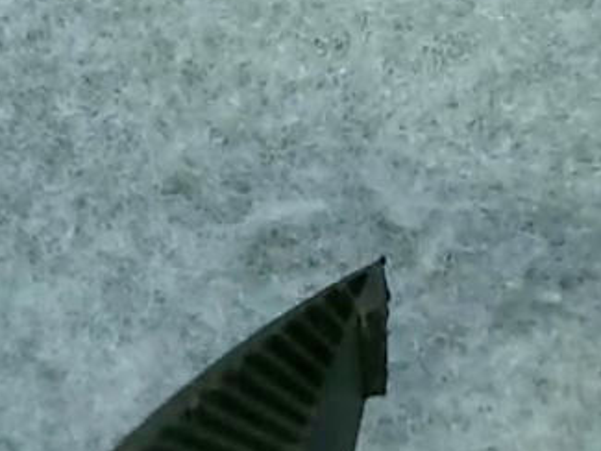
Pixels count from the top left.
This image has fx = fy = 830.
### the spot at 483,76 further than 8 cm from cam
yes

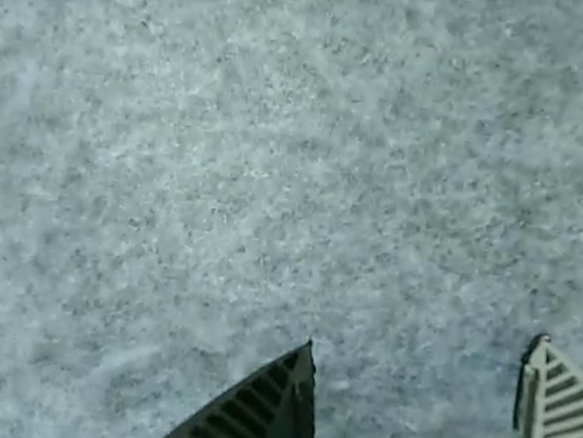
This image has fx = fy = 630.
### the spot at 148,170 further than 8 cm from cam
yes

